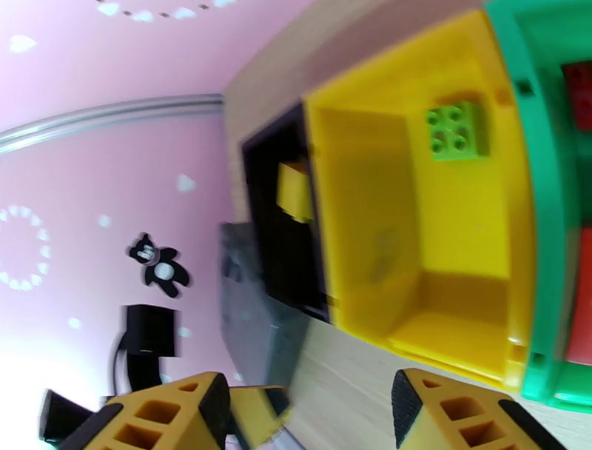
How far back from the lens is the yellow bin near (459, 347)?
156 mm.
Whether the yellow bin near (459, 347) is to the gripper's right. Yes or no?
Yes.
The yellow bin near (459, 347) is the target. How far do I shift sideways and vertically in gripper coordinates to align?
88 mm right, then 46 mm down.
